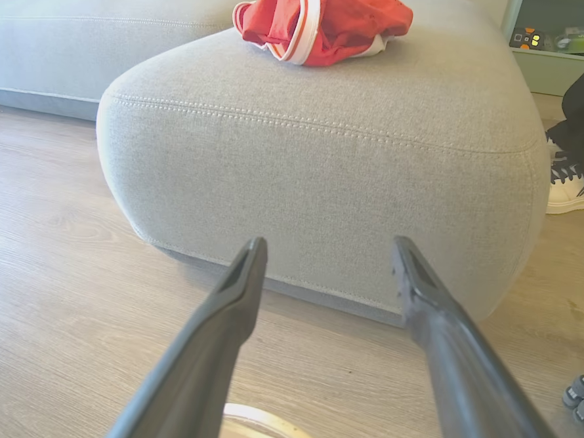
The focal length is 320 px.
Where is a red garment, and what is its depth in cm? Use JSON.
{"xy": [318, 21], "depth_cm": 33.5}
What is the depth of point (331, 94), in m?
0.33
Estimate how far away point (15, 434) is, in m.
0.37
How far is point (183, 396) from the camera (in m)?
0.06
